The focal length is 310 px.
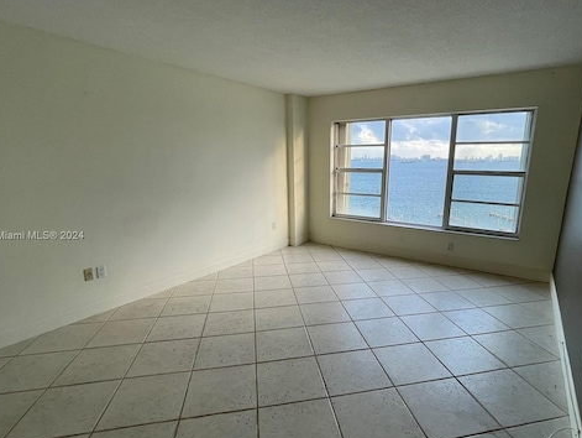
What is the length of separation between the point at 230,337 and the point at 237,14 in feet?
7.49

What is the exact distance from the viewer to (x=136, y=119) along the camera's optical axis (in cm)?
316

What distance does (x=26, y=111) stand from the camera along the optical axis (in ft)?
8.24

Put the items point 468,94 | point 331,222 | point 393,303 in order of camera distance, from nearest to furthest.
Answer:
point 393,303 < point 468,94 < point 331,222

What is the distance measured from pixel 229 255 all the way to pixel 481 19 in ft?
11.6

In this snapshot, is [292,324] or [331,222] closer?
[292,324]

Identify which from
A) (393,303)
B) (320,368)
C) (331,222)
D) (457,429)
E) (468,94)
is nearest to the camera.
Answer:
(457,429)

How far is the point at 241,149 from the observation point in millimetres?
4226

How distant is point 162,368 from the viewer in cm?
214

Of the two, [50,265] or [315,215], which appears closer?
[50,265]

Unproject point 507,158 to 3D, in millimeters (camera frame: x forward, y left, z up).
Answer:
(3493, -2558, 699)

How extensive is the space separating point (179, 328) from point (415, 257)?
318cm

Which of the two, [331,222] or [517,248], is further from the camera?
[331,222]

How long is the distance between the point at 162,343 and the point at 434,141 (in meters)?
3.80

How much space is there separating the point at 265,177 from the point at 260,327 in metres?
2.51

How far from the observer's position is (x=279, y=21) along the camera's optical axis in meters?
2.23

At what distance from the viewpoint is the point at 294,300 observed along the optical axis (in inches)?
123

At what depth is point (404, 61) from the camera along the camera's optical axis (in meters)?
2.99

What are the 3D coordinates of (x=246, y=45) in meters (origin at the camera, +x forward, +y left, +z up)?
(2.71, 0.35, 1.42)

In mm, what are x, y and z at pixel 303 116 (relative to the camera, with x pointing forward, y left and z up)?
(4971, -223, 1565)

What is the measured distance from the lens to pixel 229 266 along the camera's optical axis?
13.9ft

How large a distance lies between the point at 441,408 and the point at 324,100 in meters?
4.28

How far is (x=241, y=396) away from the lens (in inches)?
72.0
